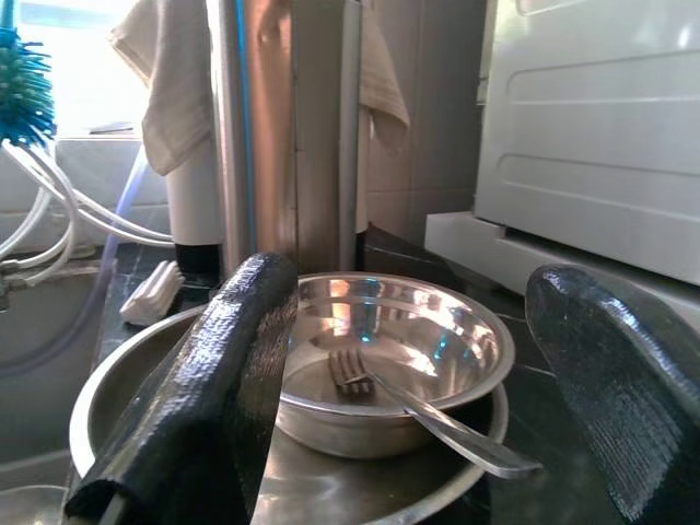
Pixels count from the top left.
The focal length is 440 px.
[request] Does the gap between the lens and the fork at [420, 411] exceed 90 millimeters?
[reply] yes
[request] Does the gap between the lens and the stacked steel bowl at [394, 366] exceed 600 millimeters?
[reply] no
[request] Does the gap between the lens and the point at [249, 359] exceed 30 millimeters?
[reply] yes
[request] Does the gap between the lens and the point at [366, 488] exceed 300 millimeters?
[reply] no
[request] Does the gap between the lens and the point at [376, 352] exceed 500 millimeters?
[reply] no
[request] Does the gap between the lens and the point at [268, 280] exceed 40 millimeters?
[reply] yes
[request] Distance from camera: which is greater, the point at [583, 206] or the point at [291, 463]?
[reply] the point at [583, 206]
